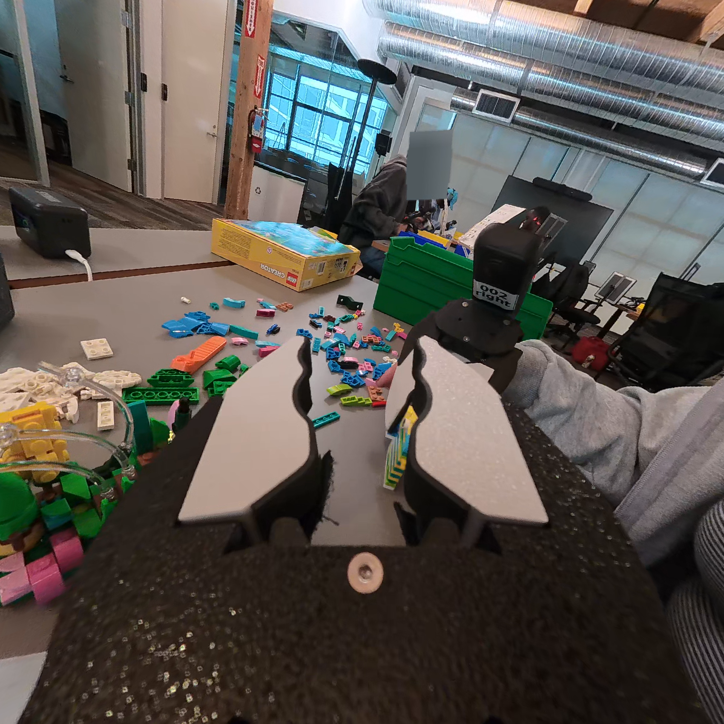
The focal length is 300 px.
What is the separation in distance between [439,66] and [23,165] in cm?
511.6

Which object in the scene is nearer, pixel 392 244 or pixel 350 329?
pixel 350 329

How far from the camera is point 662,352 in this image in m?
2.092

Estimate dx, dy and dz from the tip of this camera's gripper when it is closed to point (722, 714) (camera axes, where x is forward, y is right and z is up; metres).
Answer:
(0.030, 0.206, -0.210)

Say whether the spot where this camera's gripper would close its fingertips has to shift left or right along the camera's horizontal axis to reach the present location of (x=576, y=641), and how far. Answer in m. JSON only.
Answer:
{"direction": "right", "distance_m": 0.030}

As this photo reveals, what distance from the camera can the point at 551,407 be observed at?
311mm

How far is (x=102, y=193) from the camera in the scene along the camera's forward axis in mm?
3255

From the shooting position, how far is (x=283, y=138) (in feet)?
16.323

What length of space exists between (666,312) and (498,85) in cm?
416.7

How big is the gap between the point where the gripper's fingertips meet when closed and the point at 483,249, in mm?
137

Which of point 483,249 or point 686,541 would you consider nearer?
point 483,249

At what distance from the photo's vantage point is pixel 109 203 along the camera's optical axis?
9.902ft

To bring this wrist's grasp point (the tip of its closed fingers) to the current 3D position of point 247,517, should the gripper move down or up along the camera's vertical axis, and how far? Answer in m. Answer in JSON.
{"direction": "down", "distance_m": 0.041}

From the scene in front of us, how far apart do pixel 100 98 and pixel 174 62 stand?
90.1 cm

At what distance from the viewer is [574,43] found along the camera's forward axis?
321.1 centimetres

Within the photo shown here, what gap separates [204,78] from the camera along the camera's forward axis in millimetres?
3767

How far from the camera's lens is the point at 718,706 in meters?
0.176

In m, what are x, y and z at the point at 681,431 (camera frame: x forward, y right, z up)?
(0.251, 0.263, -0.057)

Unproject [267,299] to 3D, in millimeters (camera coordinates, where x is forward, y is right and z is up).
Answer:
(458, -142, 94)

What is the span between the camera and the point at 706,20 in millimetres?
3046

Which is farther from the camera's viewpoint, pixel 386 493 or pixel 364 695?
pixel 386 493

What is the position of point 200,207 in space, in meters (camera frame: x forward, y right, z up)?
(4.226, -2.248, 2.154)

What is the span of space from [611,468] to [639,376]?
8.932ft

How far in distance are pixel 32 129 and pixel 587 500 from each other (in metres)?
4.359

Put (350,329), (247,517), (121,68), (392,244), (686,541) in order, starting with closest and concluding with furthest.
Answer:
(247,517) < (686,541) < (350,329) < (392,244) < (121,68)

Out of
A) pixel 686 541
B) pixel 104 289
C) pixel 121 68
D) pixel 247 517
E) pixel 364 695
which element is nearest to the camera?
pixel 364 695

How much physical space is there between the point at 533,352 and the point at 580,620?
324 mm
